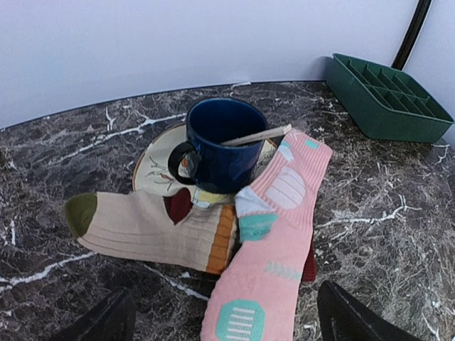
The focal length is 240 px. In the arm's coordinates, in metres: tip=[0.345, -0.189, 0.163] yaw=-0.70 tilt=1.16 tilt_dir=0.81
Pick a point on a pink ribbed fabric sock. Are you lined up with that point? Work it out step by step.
Pink ribbed fabric sock: pixel (253, 300)
Where the gripper would land if it went straight down: (208, 328)
Offset right in the picture ≈ 0.044 m
Offset up in the picture ≈ 0.029 m
Picture right, in the arm's axes = (cos(yaw), sin(yaw)) = (cos(-0.70), sin(-0.70)) = (0.765, -0.644)
Picture up, in the arm's axes = (-sin(yaw), cos(yaw)) = (0.644, 0.765)
Move = offset right × picture right + offset up × picture up = 0.044 × (0.765, -0.644) + 0.029 × (0.644, 0.765) = (0.052, -0.006) m
Target = tip + move = (0.345, -0.189) + (0.052, -0.006) = (0.397, -0.195) m
Distance to move = √(0.052² + (-0.006)²) = 0.052 m
Lined up (within 0.02 m)? 0.052 ≥ 0.02, so no
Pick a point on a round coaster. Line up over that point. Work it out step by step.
Round coaster: pixel (152, 177)
Where the gripper would land if it went straight down: (208, 328)
Offset right in the picture ≈ -0.073 m
Offset up in the picture ≈ 0.174 m
Picture right, in the arm's axes = (cos(yaw), sin(yaw)) = (cos(-0.70), sin(-0.70)) = (0.765, -0.644)
Picture up, in the arm's axes = (-sin(yaw), cos(yaw)) = (0.644, 0.765)
Move = offset right × picture right + offset up × picture up = -0.073 × (0.765, -0.644) + 0.174 × (0.644, 0.765) = (0.056, 0.180) m
Target = tip + move = (0.345, -0.189) + (0.056, 0.180) = (0.401, -0.009) m
Distance to move = √(0.056² + 0.180²) = 0.189 m
Lined up to begin with (within 0.02 m)? 0.189 ≥ 0.02, so no
